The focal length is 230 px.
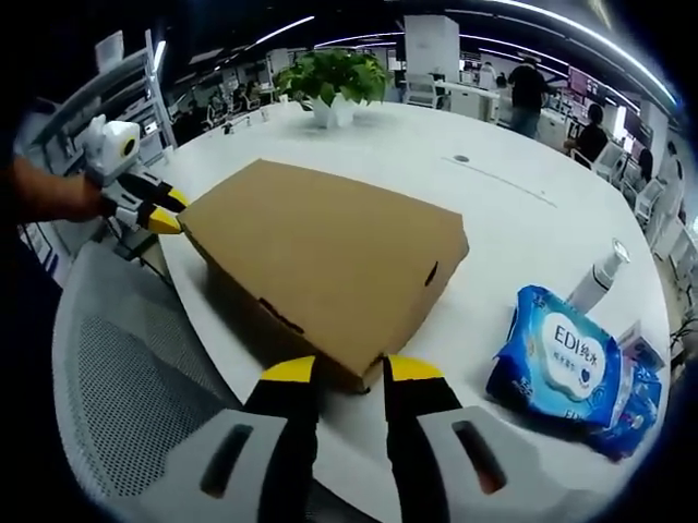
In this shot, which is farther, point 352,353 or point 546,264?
point 546,264

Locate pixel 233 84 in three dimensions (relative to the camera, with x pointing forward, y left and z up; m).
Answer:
(4.086, 2.989, 4.473)

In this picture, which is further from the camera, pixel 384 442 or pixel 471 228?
pixel 471 228

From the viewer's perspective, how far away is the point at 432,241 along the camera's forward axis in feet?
0.542

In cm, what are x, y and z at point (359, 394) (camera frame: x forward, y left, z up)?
(17.3, -0.8, -11.9)

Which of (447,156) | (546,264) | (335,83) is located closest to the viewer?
(546,264)

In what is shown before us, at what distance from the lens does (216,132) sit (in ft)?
3.674

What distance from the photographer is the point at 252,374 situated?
0.190 metres

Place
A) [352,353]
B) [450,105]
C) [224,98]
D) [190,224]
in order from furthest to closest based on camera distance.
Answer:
[224,98]
[450,105]
[190,224]
[352,353]

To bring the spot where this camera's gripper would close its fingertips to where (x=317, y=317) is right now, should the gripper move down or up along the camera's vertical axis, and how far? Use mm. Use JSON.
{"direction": "up", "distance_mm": 21}

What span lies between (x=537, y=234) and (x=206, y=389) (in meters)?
0.496

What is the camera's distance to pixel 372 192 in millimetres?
214

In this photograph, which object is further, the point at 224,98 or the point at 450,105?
the point at 224,98

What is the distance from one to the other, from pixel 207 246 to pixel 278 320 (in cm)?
11.6

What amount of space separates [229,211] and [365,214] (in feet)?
0.485

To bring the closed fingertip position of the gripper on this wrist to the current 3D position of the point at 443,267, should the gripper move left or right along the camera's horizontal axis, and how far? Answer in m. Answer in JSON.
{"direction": "right", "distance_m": 0.058}

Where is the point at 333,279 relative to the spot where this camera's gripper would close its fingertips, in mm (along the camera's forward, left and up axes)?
(20, 22, 41)

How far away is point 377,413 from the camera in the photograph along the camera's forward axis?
160mm

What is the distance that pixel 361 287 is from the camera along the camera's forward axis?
0.463 ft

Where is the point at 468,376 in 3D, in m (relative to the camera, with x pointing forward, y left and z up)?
(0.169, -0.108, -0.109)

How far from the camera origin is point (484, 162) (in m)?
0.455

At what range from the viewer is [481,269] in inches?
9.83

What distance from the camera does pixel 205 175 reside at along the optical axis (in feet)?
1.863

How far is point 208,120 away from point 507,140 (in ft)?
19.086

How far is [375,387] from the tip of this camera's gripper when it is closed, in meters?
0.076

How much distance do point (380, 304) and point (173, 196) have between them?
30.0cm

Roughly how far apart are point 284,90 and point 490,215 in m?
0.721
